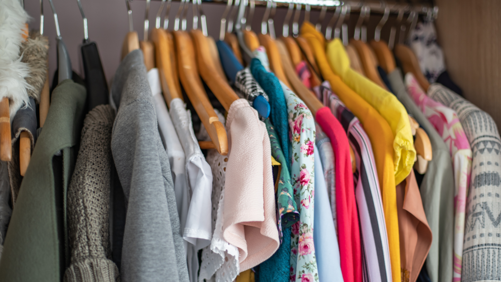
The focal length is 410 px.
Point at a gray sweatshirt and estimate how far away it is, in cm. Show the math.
Position in the image: (145, 182)
Opposite edges: (127, 55), (157, 280)
Span in pixels = √((157 - 127)² + (280 - 55)²) = 227 px
Real span ≈ 34.0 cm
Distance from the camera = focal length · real span / span in pixels = 410 · 34.0 / 227 = 61.4 cm
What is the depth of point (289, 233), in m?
0.690
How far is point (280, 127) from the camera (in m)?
0.756
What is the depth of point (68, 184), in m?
0.632
